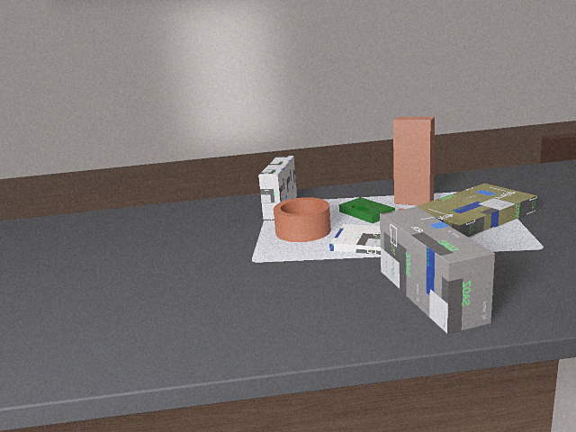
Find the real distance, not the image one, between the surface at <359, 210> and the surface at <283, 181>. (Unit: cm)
approximately 16.0cm
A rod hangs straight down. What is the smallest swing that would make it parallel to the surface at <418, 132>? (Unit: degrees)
approximately 0 deg
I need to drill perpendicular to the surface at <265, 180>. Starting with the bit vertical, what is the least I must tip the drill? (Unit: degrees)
approximately 90 deg
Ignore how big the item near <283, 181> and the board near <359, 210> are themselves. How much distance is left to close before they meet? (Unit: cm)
approximately 10.5cm
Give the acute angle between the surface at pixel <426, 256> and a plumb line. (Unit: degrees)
approximately 0 deg
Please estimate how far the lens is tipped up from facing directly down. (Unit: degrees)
approximately 70 deg
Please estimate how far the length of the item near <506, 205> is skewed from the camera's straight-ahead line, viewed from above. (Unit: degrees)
approximately 59 deg
